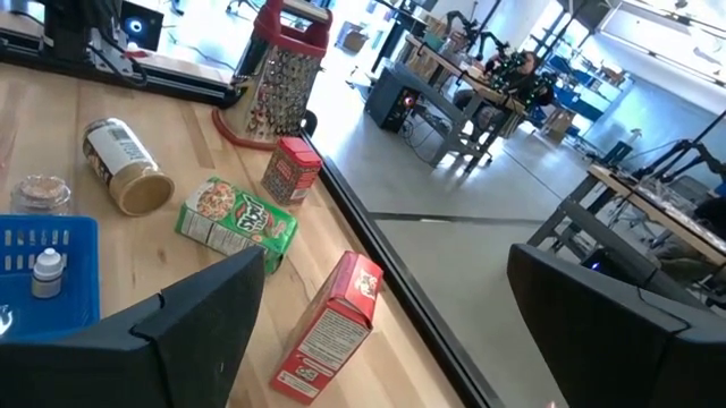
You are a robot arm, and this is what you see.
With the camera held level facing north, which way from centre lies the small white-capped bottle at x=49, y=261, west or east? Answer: west
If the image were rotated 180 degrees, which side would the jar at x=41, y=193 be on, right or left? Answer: right
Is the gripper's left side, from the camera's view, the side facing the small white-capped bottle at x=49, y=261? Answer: yes
